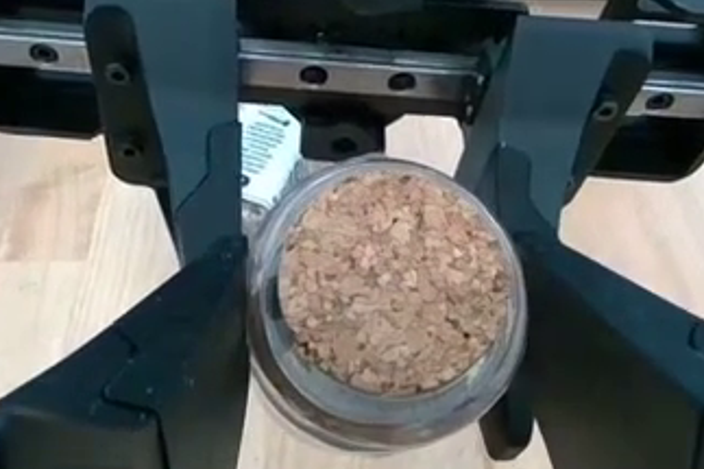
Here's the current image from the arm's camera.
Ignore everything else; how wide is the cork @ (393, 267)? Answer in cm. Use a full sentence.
Measured across, the cork @ (393, 267) comes to 2.9 cm.
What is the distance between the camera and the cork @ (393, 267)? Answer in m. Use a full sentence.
Along the camera's viewing axis, the cork @ (393, 267) is 0.089 m out.
